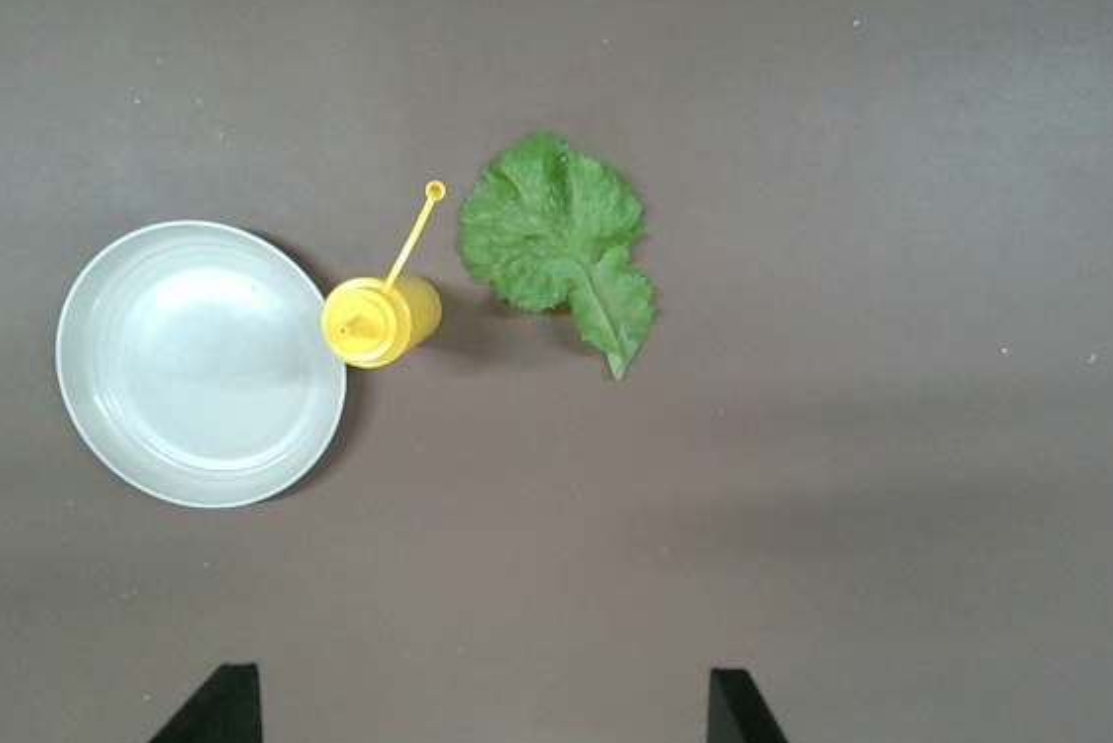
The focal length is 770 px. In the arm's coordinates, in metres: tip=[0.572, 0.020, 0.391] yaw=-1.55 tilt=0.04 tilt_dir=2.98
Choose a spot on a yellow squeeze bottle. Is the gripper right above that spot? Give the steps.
Yellow squeeze bottle: at (375, 319)
Where the gripper would land: (525, 405)
Gap right in the image ≈ -0.073 m
Gap up in the image ≈ 0.069 m
Image right, in the arm's axes = (cos(yaw), sin(yaw)) = (cos(-1.55), sin(-1.55)) = (0.021, -1.000)
Image up, in the arm's axes = (-sin(yaw), cos(yaw)) = (1.000, 0.021)
Move = gap right × image right + gap up × image up = -0.073 × (0.021, -1.000) + 0.069 × (1.000, 0.021) = (0.067, 0.074) m
Goal = tip + move = (0.572, 0.020) + (0.067, 0.074) = (0.639, 0.094) m
Length of the move = √(0.067² + 0.074²) = 0.100 m
Lined up (within 0.02 m)? 0.100 ≥ 0.02, so no
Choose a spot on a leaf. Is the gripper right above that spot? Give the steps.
Leaf: at (551, 216)
Where the gripper would land: (525, 405)
Gap right in the image ≈ 0.021 m
Gap up in the image ≈ 0.131 m
Image right, in the arm's axes = (cos(yaw), sin(yaw)) = (cos(-1.55), sin(-1.55)) = (0.021, -1.000)
Image up, in the arm's axes = (-sin(yaw), cos(yaw)) = (1.000, 0.021)
Move = gap right × image right + gap up × image up = 0.021 × (0.021, -1.000) + 0.131 × (1.000, 0.021) = (0.131, -0.018) m
Goal = tip + move = (0.572, 0.020) + (0.131, -0.018) = (0.703, 0.002) m
Length of the move = √(0.131² + (-0.018)²) = 0.132 m
Lined up (within 0.02 m)? 0.132 ≥ 0.02, so no
